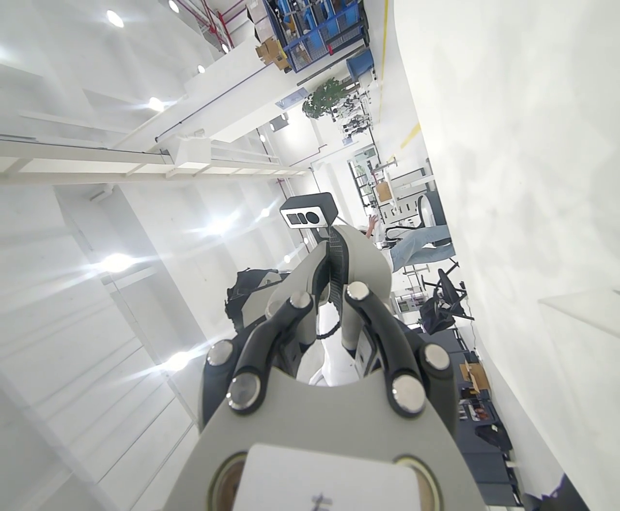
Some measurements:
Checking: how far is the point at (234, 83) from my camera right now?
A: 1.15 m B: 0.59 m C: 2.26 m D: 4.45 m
D

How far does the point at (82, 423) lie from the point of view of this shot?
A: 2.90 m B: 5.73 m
A

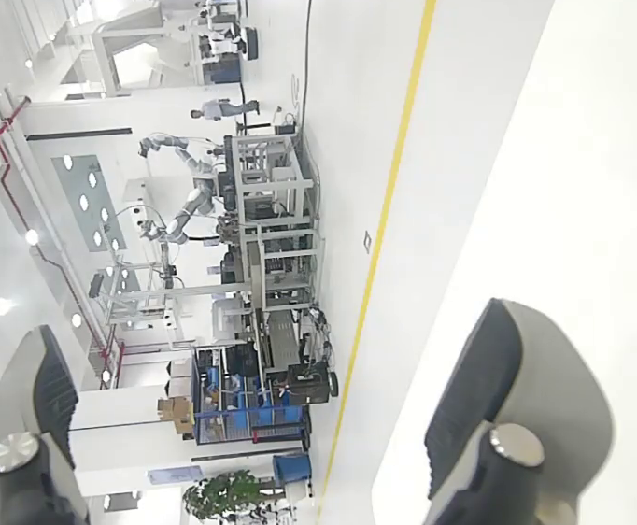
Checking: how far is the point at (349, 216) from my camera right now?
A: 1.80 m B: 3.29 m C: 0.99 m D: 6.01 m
B

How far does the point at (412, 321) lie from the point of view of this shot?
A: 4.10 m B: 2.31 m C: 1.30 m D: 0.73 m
B

